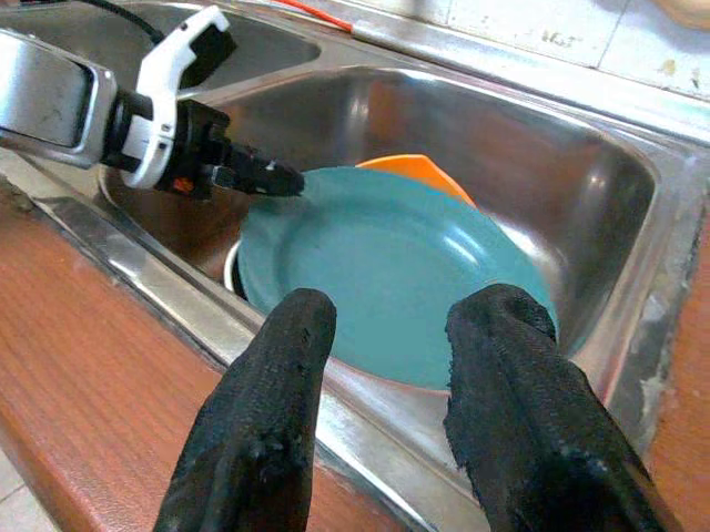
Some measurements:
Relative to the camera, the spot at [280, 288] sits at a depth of 31.3 centimeters.
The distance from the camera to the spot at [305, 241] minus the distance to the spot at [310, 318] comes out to 26.4 centimeters.
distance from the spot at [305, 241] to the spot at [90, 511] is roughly 23.7 centimeters
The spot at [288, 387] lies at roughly 6.8 centimeters from the camera.
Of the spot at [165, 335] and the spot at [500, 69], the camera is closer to the spot at [165, 335].
